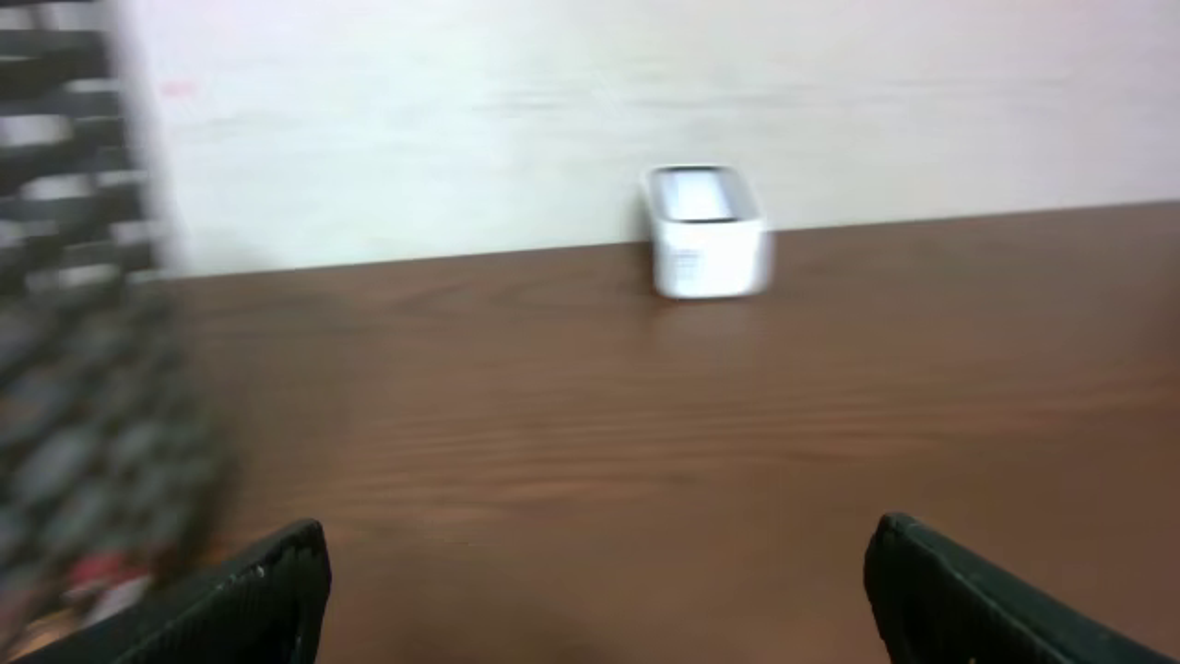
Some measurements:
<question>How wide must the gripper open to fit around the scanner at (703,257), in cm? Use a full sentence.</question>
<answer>The real-world width of the scanner at (703,257) is close to 9.7cm.</answer>
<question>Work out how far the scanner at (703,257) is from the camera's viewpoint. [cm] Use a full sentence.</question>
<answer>The z-distance from the camera to the scanner at (703,257) is 51.0cm.</answer>
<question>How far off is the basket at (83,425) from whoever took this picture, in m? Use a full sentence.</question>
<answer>Along the camera's viewing axis, the basket at (83,425) is 0.207m out.</answer>
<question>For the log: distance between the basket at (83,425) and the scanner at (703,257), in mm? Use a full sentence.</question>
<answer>The straight-line distance between the basket at (83,425) and the scanner at (703,257) is 418mm.</answer>
